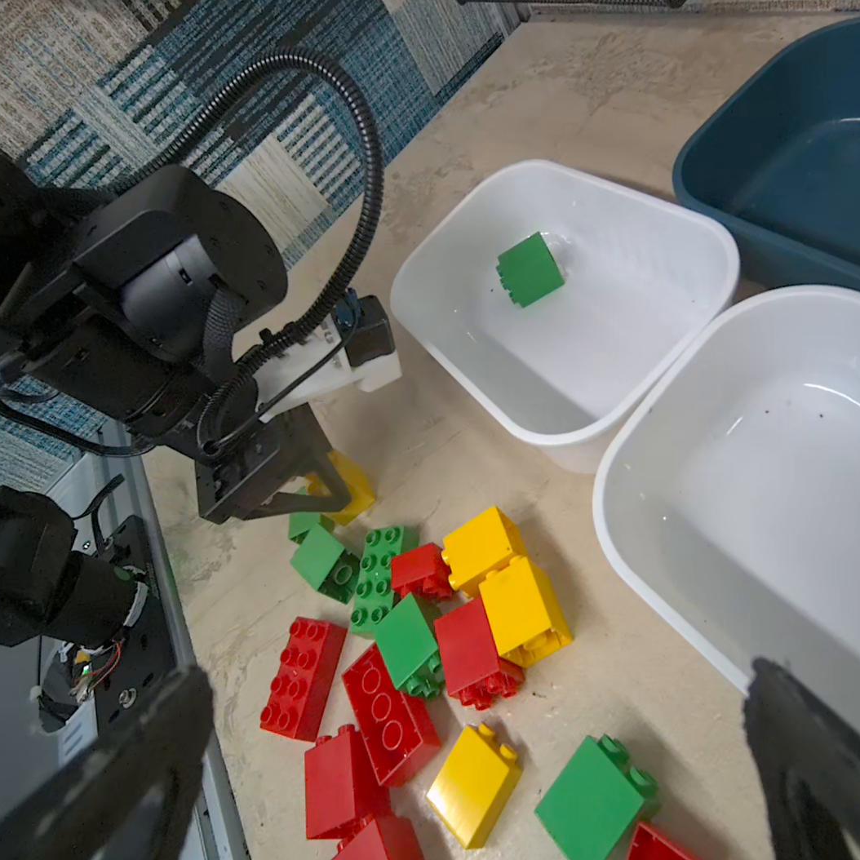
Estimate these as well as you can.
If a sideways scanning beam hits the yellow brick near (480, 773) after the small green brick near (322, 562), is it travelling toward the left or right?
right
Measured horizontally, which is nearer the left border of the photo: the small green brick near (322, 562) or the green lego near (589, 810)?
the small green brick
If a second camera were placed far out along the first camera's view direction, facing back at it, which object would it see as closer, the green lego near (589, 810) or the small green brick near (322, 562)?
the small green brick
